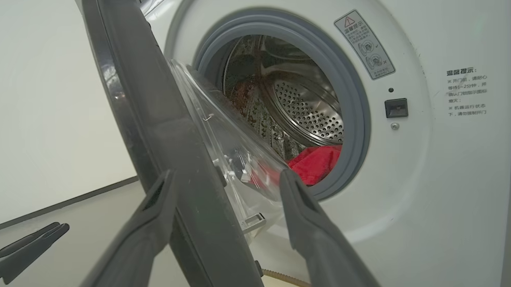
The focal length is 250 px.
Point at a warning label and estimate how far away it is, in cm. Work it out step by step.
Pixel: (351, 24)
Edge pixels: (345, 15), (386, 75)
Size in the image = √((386 − 345)² + (75 − 15)²) = 73 px
Actual size ≈ 7.7 cm
Distance from the camera = focal length × actual size / size in the image = 250 × 7.7 / 73 = 26.4 cm
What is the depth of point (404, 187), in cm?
29.9
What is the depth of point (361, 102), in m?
0.294
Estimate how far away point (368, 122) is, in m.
0.299
